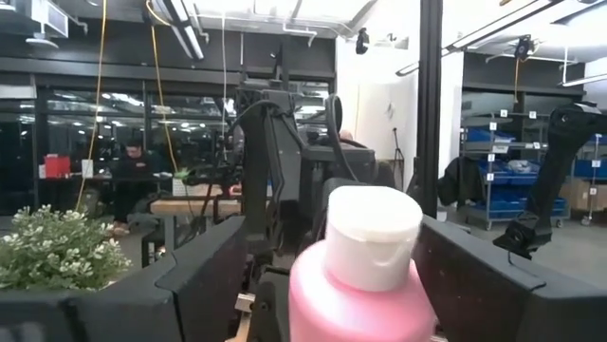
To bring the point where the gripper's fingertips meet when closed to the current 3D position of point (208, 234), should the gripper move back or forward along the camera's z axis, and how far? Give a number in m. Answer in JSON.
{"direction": "back", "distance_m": 0.024}

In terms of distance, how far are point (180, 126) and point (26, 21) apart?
6.378ft

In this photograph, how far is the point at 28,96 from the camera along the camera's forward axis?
11.722 feet

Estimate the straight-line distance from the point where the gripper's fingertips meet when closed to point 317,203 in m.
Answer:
0.157

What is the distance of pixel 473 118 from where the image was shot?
464.5 centimetres

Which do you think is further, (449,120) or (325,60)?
(325,60)

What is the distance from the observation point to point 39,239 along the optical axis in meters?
0.372

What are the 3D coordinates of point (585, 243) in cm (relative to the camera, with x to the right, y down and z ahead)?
(344.2, 85.7, 373.5)

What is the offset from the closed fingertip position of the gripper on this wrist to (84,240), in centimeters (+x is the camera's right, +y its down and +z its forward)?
(-30.9, 7.2, 30.2)

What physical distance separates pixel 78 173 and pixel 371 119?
3.748m

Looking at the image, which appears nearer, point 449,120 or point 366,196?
point 366,196

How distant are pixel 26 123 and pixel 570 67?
7.841m

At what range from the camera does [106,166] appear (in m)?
3.574

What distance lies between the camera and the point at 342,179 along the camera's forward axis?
25.9cm

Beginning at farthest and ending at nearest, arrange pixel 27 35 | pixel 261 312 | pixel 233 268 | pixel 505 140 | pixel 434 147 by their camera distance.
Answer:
1. pixel 505 140
2. pixel 27 35
3. pixel 434 147
4. pixel 261 312
5. pixel 233 268

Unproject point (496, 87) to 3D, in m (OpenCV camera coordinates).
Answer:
(3.027, -1.360, 4.828)

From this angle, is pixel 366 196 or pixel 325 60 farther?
pixel 325 60

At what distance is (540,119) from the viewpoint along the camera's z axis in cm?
474.5

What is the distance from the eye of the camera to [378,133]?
438.0cm

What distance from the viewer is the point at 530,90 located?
4906 mm

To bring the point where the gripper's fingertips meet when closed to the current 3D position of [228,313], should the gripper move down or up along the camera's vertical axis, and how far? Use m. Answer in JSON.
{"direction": "down", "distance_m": 0.020}

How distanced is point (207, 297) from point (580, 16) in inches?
245.08

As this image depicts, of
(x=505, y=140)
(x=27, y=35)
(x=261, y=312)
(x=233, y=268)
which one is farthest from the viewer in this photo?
(x=505, y=140)

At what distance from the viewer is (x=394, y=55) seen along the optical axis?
4458mm

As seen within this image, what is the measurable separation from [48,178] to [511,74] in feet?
21.483

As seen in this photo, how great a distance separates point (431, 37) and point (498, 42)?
535.4cm

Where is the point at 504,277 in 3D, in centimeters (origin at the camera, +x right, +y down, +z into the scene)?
(4.2, 2.2, 6.4)
